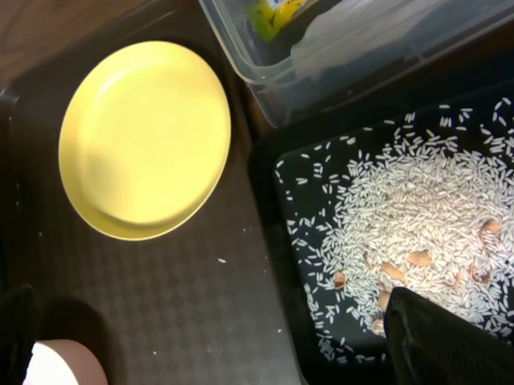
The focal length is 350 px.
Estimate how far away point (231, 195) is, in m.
0.299
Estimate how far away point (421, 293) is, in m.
0.236
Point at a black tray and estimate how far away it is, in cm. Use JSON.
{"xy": [512, 66], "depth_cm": 23.0}
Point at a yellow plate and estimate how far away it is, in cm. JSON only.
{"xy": [143, 142], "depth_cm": 33.7}
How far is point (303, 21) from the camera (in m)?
0.271
